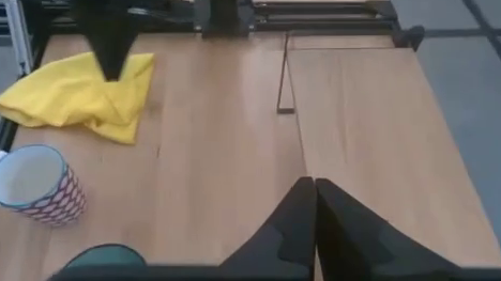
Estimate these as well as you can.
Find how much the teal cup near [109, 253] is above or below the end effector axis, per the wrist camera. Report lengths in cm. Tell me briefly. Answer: 16 cm down relative to the gripper axis.
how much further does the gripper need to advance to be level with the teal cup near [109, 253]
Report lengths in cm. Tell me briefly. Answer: About 17 cm along the axis.
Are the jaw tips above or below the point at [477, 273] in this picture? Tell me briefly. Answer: In the picture, the jaw tips are above the point at [477, 273].
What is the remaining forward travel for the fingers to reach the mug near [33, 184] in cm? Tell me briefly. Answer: Around 27 cm to go.
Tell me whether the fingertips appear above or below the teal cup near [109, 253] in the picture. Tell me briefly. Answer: In the picture, the fingertips are above the teal cup near [109, 253].
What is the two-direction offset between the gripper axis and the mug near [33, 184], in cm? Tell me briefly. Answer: Move 30 cm left and 14 cm down.
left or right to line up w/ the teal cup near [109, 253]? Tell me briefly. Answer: It's left for the teal cup near [109, 253].
